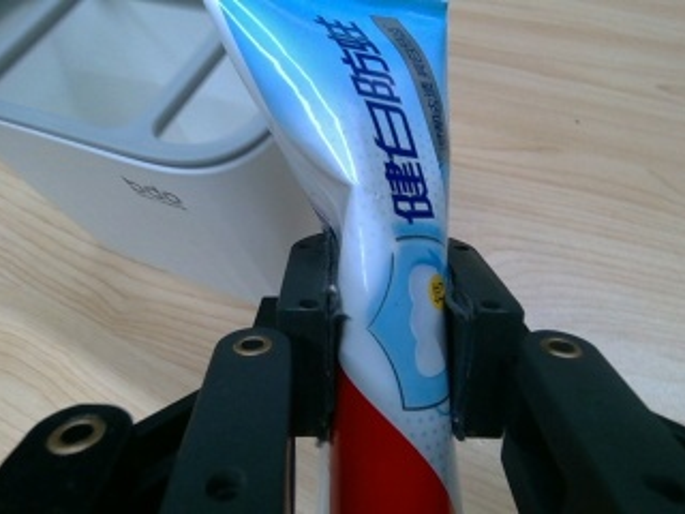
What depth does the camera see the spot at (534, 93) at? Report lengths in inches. 10.5 in
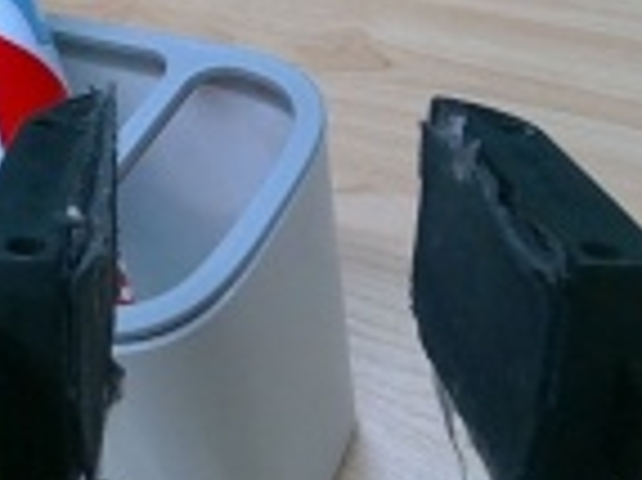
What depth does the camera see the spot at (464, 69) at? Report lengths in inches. 14.3 in
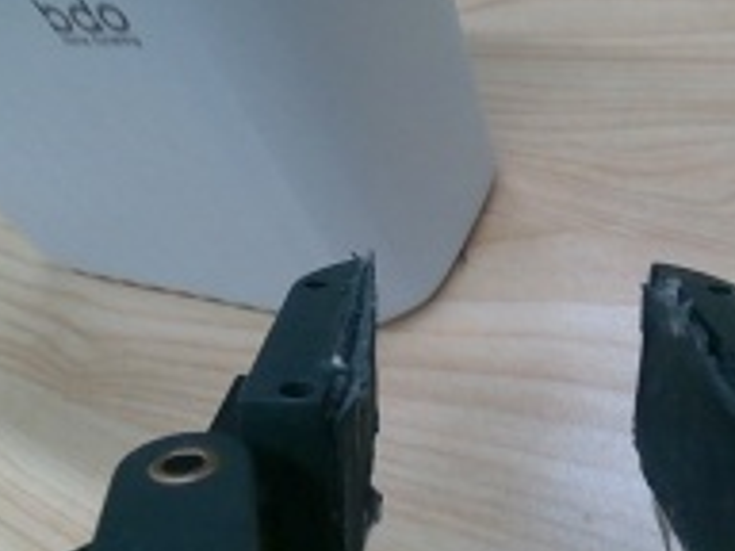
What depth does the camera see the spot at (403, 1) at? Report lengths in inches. 6.6 in
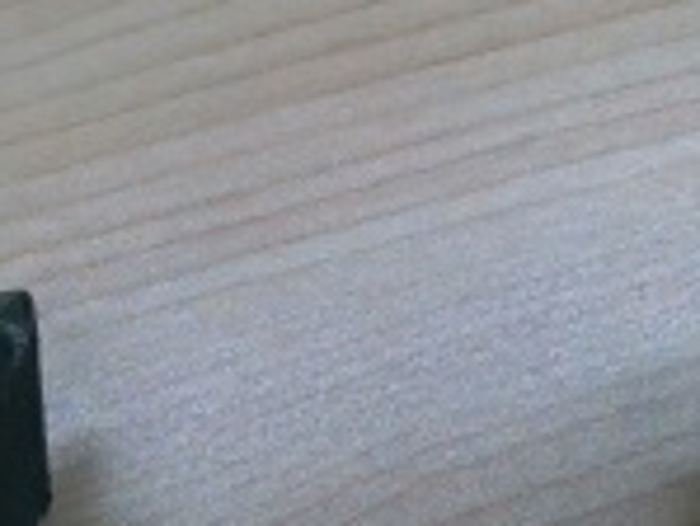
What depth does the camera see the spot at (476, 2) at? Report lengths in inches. 5.8 in
